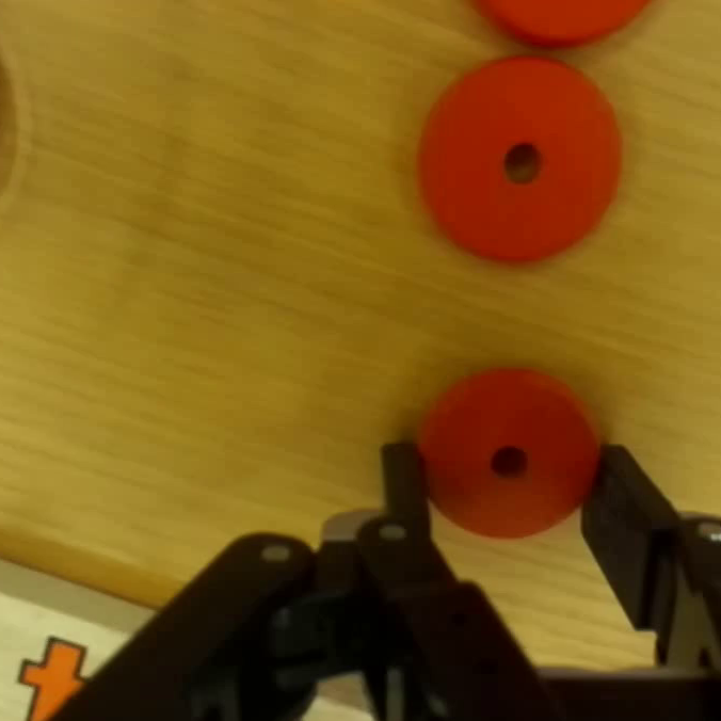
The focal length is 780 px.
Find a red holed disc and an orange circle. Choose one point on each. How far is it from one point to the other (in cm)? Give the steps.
Red holed disc: pixel (506, 433), depth ≈ 16.1 cm
Orange circle: pixel (519, 121), depth ≈ 14.0 cm
Offset across the image ≈ 5.7 cm
Depth offset = 16.1 - 14.0 = 2.1 cm
Straight-line distance = √(offset across the image² + depth offset²) = √(5.7² + 2.1²) = 6.1 cm
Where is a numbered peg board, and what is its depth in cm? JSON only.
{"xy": [13, 633], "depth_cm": 18.3}
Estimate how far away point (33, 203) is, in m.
0.157
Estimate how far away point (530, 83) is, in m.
0.138
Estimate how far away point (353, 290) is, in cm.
16.1
